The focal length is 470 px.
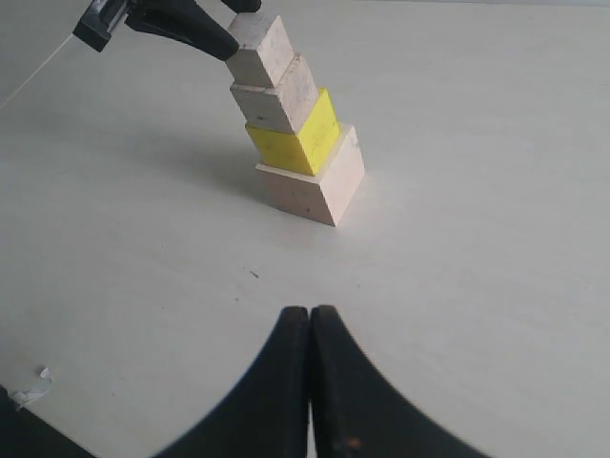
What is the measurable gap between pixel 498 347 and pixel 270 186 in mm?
272

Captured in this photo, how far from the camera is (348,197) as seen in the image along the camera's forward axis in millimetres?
530

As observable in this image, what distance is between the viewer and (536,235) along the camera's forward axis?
0.46 metres

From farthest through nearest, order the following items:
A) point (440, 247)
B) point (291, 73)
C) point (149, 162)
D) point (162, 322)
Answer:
point (149, 162) → point (162, 322) → point (440, 247) → point (291, 73)

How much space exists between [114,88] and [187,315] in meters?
0.48

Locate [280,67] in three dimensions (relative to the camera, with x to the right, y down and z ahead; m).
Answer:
(-0.019, -0.116, 0.380)

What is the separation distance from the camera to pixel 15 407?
0.50 m

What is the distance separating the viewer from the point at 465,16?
666 millimetres

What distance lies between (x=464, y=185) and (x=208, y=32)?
1.019ft

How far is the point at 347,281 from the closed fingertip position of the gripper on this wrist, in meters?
0.36

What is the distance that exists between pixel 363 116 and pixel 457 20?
0.21 m

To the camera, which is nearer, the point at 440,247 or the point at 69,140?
the point at 440,247

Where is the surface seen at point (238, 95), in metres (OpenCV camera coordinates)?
(-0.056, -0.099, 0.405)

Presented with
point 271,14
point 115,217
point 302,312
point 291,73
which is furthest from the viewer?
point 115,217

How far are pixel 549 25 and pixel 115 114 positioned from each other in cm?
64.2

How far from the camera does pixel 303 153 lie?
0.43 metres

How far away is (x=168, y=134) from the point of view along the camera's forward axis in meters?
0.70

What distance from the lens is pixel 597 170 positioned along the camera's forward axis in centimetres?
47.6

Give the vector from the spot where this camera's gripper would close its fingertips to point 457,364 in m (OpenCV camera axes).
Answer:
(0.131, 0.099, 0.289)

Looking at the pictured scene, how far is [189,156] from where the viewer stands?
2.152 feet

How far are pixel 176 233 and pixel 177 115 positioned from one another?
0.22 meters

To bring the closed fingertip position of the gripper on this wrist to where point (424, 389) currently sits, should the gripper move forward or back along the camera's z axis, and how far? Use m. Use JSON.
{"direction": "forward", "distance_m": 0.284}

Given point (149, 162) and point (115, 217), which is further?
point (149, 162)

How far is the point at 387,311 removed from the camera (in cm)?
45.1

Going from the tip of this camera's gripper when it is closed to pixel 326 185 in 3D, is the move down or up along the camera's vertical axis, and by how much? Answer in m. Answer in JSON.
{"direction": "up", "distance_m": 0.059}

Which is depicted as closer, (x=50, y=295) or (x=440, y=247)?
(x=440, y=247)

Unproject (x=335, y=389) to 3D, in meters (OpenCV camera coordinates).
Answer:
(0.005, 0.030, 0.080)
